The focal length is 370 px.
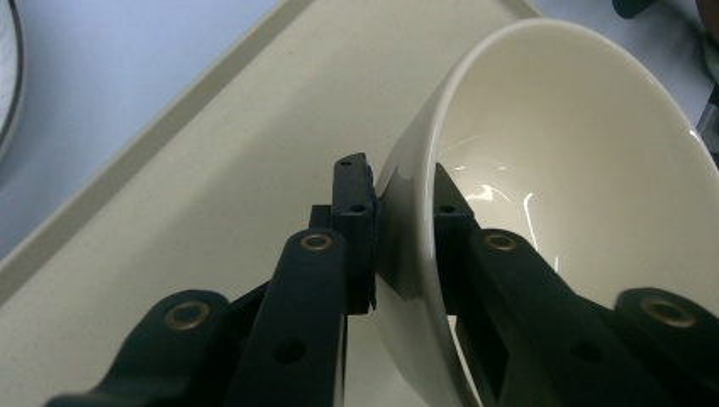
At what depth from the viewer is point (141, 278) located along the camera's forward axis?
0.530 feet

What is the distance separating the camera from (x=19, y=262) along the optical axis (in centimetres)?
14.2

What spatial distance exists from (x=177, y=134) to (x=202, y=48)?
0.049 metres

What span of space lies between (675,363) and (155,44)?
217 millimetres

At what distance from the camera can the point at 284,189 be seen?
185 millimetres

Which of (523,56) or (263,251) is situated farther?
(263,251)

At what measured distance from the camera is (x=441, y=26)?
0.227m

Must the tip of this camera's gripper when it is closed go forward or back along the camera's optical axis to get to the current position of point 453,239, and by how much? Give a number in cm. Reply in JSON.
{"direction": "back", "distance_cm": 3.9}

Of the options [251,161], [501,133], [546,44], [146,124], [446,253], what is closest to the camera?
[446,253]

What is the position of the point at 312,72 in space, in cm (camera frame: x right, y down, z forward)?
(-2.5, -7.1, 19.9)

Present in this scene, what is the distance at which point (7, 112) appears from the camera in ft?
0.435

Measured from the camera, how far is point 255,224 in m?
0.179

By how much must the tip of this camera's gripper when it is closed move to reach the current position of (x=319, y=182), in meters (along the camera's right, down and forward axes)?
(-0.025, -0.006, 0.083)

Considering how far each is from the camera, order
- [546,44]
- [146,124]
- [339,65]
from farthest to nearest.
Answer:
1. [339,65]
2. [146,124]
3. [546,44]

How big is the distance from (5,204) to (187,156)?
0.240ft

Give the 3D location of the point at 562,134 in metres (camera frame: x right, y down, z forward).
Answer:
(0.068, -0.023, 0.123)

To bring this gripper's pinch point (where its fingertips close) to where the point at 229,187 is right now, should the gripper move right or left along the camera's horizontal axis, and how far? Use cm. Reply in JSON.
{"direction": "left", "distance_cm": 6.8}

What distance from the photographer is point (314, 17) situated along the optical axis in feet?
0.666

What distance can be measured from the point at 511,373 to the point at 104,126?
19.1cm

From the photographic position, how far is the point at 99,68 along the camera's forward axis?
0.171 metres

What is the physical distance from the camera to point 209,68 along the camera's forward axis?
17.1 centimetres

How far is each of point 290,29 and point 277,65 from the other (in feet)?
0.074

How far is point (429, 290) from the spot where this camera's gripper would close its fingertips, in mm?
48

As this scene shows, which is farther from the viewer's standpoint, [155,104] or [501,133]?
[155,104]

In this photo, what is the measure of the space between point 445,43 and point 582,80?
0.442 feet

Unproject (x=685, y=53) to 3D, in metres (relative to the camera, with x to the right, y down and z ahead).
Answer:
(0.262, -0.121, 0.294)

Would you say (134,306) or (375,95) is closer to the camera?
(134,306)
